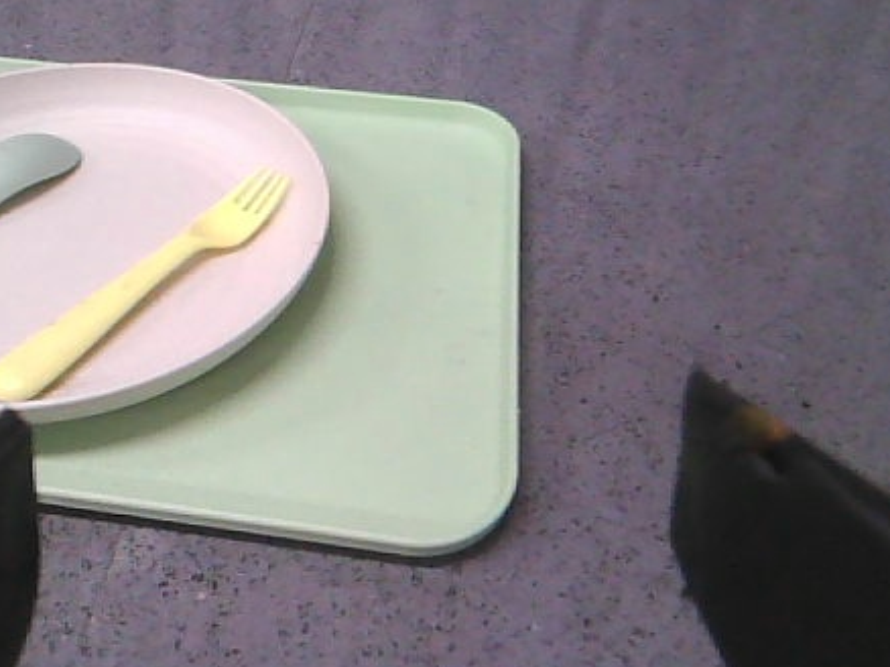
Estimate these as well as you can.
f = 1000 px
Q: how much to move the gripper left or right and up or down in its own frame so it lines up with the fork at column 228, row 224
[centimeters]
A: Left: 5 centimeters, down: 9 centimeters
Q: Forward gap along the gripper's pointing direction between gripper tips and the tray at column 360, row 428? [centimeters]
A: 21 centimeters
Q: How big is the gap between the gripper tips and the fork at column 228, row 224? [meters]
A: 0.33 meters
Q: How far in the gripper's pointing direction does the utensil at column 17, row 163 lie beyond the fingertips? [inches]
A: 13 inches
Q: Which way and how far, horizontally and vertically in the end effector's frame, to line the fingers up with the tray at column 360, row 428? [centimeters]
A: Right: 1 centimeter, down: 13 centimeters
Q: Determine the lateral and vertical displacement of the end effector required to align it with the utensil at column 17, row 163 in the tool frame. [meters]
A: Left: 0.15 meters, down: 0.07 meters
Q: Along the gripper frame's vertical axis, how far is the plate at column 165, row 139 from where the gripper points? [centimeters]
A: Down: 7 centimeters
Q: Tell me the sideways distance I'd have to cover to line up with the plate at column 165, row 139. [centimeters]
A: Left: 9 centimeters
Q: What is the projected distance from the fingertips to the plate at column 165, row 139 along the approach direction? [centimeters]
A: 37 centimeters
